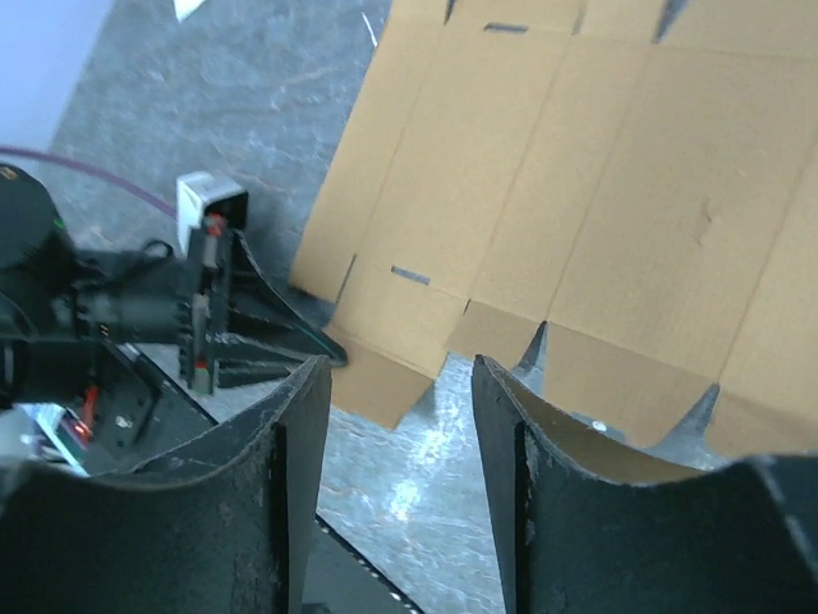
To get my fingers lined up with the cardboard at [560, 165], which way and how far do I move sideways? [centimeters]
right 9.7 centimeters
What's the remaining forward stroke to the cardboard at [560, 165]? [centimeters]
17.5 centimeters
